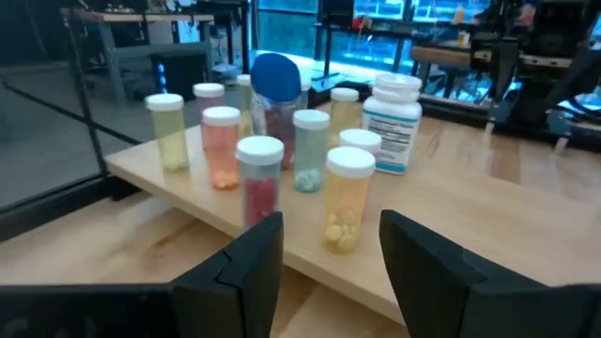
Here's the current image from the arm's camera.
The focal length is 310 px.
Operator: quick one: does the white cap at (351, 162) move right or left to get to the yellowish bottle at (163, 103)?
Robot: left
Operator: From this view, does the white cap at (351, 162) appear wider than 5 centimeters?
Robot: no
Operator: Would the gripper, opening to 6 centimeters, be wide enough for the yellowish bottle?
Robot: yes
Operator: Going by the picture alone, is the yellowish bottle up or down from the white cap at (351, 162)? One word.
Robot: up
